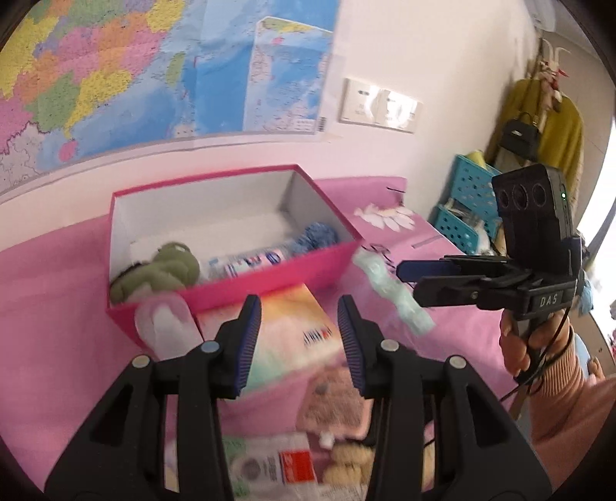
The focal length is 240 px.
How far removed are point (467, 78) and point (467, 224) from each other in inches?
20.79

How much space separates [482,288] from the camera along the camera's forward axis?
0.12m

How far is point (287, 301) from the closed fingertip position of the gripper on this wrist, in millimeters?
112

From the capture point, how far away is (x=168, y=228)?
1.055ft

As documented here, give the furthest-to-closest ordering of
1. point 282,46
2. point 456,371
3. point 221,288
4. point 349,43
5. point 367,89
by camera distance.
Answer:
1. point 367,89
2. point 349,43
3. point 282,46
4. point 221,288
5. point 456,371

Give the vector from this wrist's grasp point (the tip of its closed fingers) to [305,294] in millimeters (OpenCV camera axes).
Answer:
(7, 19, 121)

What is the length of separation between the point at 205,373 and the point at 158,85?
0.32 meters

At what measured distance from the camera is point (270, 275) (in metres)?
0.22

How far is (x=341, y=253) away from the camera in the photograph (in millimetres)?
265

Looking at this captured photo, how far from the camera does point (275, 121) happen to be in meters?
0.34

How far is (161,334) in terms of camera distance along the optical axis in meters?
0.14

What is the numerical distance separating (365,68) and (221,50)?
258 millimetres

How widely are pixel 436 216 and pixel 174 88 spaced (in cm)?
94.6

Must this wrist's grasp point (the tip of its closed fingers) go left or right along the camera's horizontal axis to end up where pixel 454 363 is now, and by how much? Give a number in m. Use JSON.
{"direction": "right", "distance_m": 0.059}

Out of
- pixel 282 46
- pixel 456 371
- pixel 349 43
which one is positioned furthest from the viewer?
pixel 349 43

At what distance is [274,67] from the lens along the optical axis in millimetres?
275

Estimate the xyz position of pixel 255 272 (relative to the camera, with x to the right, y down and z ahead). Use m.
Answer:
(-0.038, 0.025, 0.208)

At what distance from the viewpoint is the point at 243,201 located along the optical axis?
1.192ft

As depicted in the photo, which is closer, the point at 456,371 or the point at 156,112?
the point at 456,371

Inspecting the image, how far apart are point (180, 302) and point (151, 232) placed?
0.22 metres

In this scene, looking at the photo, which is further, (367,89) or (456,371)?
(367,89)

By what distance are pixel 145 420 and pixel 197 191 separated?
309 mm

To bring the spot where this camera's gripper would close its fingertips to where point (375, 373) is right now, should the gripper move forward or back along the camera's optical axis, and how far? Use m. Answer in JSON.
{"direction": "back", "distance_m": 0.059}

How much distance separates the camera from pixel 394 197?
0.58 meters

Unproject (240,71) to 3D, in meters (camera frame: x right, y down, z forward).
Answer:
(-0.081, -0.239, 0.257)

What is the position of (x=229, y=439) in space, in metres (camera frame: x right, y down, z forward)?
(-0.066, 0.184, 0.160)

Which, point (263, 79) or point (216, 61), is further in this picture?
point (263, 79)
